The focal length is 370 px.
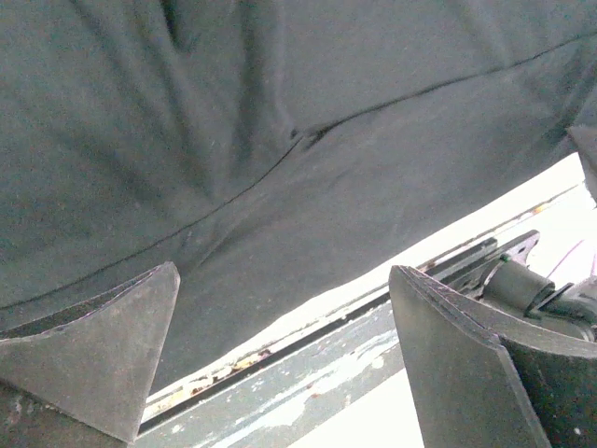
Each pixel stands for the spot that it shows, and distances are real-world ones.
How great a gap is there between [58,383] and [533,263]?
1.922ft

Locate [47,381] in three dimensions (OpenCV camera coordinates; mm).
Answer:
(-50, 30, 71)

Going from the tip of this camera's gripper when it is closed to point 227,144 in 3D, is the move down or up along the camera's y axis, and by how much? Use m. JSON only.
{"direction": "up", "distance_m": 0.063}

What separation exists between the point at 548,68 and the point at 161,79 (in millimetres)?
334

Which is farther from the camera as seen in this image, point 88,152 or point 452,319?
point 88,152

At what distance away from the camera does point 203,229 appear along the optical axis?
0.672ft

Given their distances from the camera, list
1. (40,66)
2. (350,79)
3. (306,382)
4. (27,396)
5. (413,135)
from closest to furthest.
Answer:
(27,396) < (40,66) < (350,79) < (413,135) < (306,382)

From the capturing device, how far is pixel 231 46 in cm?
17.1

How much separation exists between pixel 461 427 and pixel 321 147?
17.2cm

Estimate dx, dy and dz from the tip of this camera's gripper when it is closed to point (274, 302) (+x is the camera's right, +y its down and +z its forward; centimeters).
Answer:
(-1.2, 3.4, 11.2)

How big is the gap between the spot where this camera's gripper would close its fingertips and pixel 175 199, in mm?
78

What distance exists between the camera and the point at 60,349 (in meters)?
0.074

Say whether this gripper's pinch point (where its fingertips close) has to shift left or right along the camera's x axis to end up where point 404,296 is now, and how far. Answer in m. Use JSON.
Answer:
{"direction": "right", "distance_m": 0.043}

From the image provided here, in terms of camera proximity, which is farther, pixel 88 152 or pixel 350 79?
pixel 350 79

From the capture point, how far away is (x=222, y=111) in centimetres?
18.2

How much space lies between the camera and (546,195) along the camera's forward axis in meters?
0.452

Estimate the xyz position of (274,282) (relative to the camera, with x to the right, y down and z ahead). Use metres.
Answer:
(-0.018, 0.037, 0.252)

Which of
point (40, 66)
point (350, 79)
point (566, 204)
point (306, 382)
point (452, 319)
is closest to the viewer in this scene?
point (452, 319)

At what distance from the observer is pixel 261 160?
20.6cm

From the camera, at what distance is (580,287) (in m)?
0.360

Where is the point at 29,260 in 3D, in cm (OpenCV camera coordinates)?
(-12.2, 1.5, 16.3)

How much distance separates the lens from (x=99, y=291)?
0.610ft

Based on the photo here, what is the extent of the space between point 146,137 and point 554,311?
394 mm

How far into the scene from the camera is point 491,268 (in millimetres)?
425

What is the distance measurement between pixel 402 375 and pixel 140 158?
0.394 metres

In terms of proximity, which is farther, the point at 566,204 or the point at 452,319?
the point at 566,204

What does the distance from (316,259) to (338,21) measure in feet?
0.500
